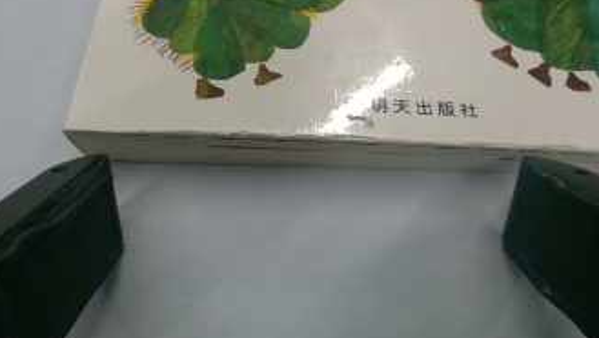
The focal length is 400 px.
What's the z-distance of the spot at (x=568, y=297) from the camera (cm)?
7.2
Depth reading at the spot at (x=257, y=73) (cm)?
9.7
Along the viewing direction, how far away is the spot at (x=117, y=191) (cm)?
9.9
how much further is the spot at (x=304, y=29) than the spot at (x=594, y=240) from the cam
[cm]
3.6
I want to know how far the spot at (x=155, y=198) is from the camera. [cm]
9.8
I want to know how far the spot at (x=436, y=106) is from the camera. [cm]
9.6
